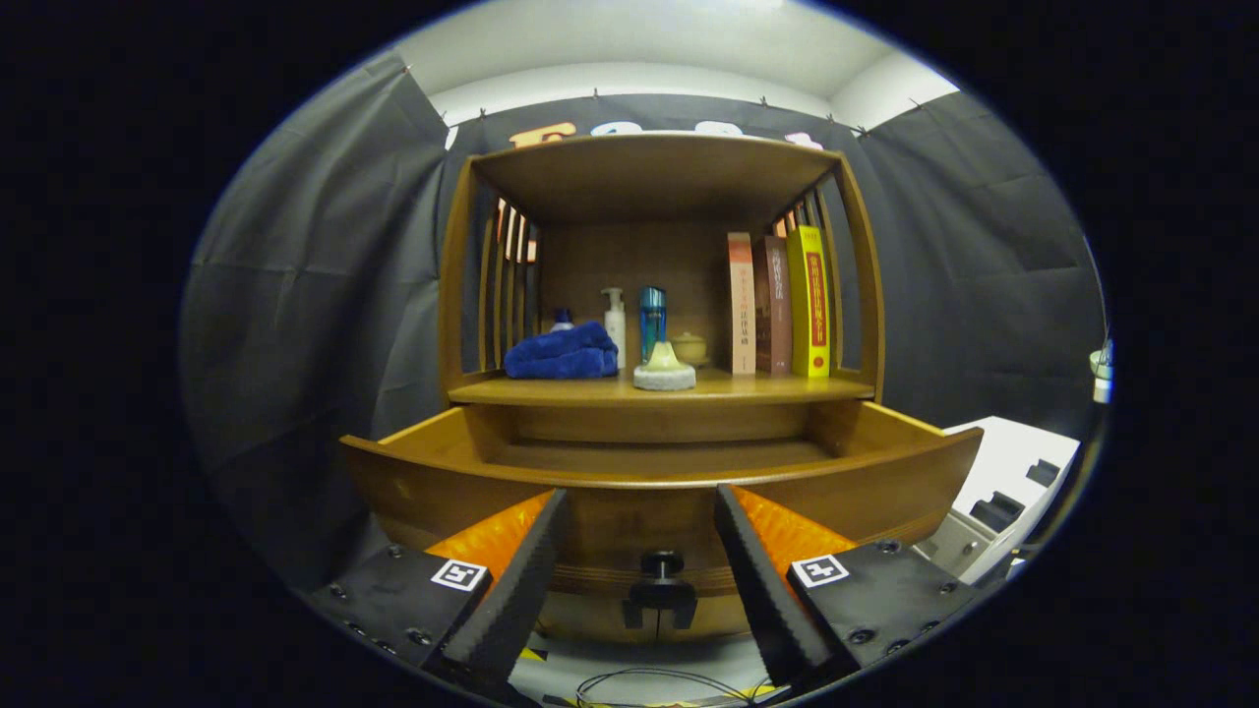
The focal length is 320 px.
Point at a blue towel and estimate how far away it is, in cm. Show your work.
Location: (570, 352)
Opposite edges: (509, 350), (617, 350)
Size in pixels = 617 − 509 = 108 px
Real size ≈ 18.2 cm
Distance = focal length × real size ÷ size in pixels = 320 × 18.2 ÷ 108 = 53.9 cm
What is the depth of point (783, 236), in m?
0.646
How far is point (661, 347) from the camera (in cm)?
41.6
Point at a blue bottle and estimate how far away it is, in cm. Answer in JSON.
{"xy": [653, 296], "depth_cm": 63.5}
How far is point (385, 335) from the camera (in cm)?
80.2
